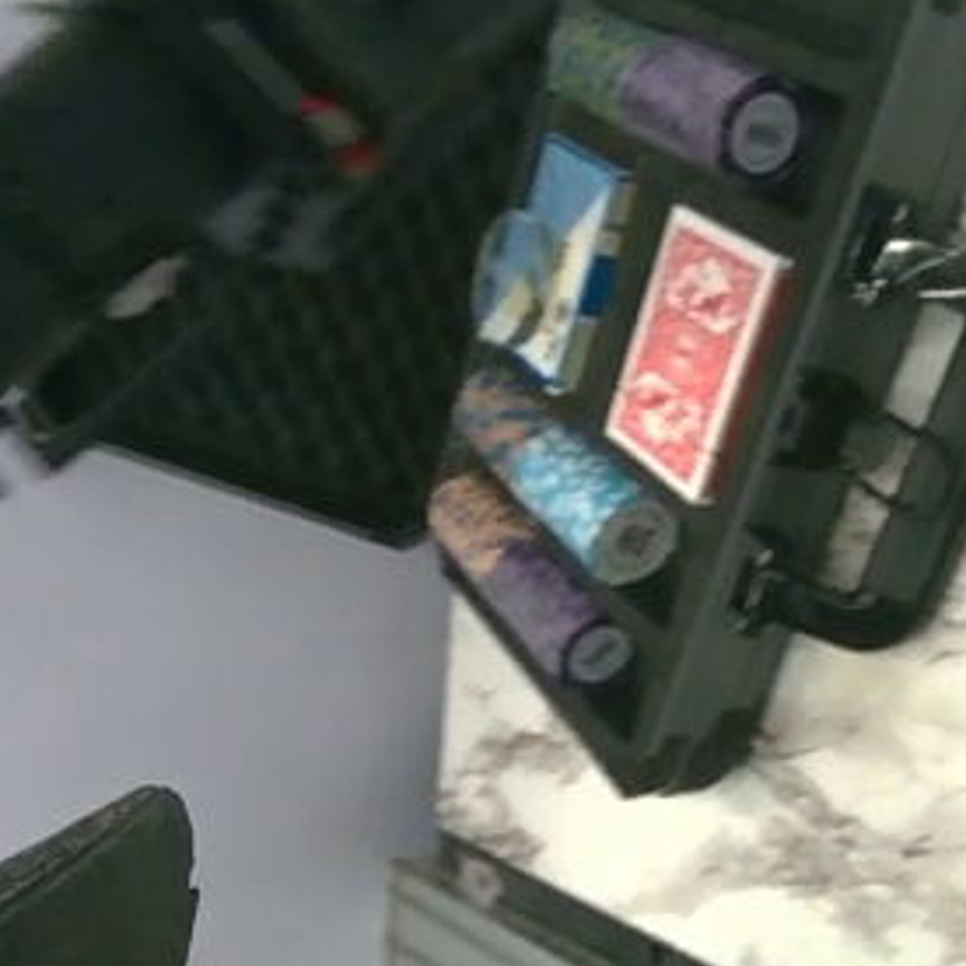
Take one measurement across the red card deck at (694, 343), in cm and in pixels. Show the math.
True size ≈ 9.0 cm
Endpoints: (651, 469), (733, 231)
Size in pixels = √((733 - 651)² + (469 - 231)²) = 252 px
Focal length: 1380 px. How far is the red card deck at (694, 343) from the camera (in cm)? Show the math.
Depth = focal length · true size / size in pixels = 1380 · 9.0 / 252 = 49.3 cm
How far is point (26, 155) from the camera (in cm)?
31.2
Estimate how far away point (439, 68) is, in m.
0.322
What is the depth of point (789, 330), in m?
0.454
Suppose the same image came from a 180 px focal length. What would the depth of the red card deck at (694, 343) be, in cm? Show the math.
Depth = focal length · true size / size in pixels = 180 · 9.0 / 252 = 6.4 cm
